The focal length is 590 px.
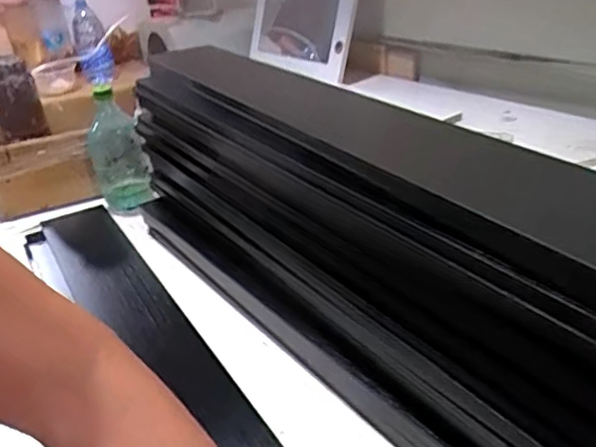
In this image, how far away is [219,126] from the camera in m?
0.636

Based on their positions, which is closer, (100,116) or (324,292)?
(324,292)

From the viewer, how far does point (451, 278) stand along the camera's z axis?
1.228 ft

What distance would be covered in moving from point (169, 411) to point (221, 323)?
39.4 cm

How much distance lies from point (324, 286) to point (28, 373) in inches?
11.04

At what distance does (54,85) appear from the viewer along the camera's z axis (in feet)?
6.003

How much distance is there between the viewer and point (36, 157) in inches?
39.43

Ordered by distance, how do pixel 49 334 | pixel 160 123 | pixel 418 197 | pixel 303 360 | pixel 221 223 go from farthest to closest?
pixel 160 123 > pixel 221 223 > pixel 303 360 > pixel 418 197 > pixel 49 334

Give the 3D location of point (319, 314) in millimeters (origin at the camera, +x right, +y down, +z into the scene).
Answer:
(21, 89, 571)

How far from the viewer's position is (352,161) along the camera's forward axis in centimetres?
44.6

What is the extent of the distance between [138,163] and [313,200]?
0.542 meters

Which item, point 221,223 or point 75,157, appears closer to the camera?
point 221,223

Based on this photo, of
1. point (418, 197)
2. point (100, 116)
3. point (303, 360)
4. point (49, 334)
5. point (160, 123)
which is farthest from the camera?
point (100, 116)

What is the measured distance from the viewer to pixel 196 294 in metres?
0.802

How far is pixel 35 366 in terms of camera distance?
30.6cm

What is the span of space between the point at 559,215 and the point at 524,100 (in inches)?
35.13

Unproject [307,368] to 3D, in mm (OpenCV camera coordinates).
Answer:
(10, 152, 615)

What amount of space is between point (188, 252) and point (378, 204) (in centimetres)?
42.9

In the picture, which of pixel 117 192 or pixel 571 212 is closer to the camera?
pixel 571 212

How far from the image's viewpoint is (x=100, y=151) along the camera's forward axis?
3.145 ft

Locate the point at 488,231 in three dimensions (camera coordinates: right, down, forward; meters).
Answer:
(0.112, 0.005, 0.342)

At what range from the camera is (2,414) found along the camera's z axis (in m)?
0.319

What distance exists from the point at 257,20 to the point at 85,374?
1655 mm
